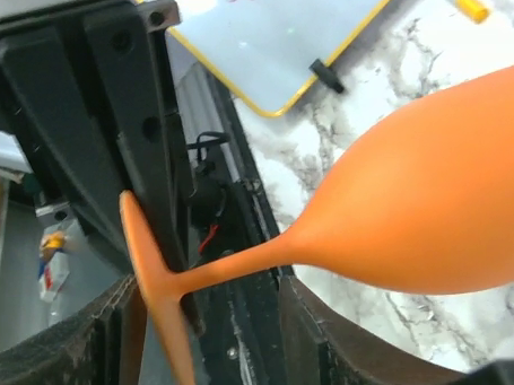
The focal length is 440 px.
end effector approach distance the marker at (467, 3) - 0.292 meters
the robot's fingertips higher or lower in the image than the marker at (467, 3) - lower
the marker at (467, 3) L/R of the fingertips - right
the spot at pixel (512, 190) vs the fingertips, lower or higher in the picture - higher
